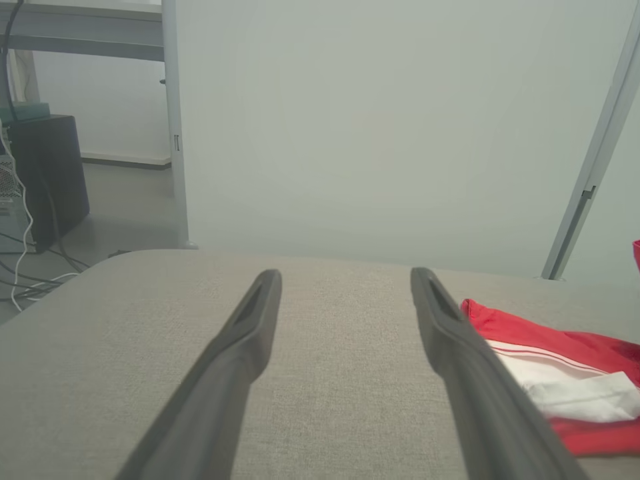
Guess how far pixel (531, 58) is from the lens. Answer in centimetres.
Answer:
About 66.7 cm
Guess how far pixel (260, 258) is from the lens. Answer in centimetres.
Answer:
About 51.3 cm
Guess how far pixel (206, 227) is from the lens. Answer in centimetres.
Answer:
About 83.5 cm
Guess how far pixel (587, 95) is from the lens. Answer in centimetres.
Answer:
About 68.2 cm
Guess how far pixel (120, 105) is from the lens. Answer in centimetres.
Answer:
About 261.0 cm
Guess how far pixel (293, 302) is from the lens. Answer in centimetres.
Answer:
About 39.5 cm
